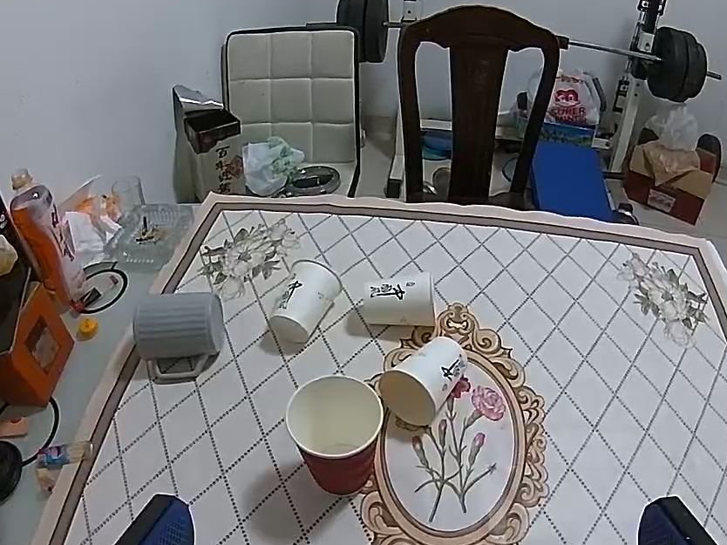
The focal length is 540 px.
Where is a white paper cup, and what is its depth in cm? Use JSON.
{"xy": [420, 381], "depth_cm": 55.8}
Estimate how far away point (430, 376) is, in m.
0.569
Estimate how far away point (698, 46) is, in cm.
173.4
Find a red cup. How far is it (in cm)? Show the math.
Location: (333, 413)
Endpoints: (320, 485), (343, 375)
Size in pixels = √((343 - 320)² + (485 - 375)²) = 112 px
Physical size ≈ 11.0 cm
Distance from the camera = focal length · physical size / size in pixels = 540 · 11.0 / 112 = 53.0 cm
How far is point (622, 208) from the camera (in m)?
2.175
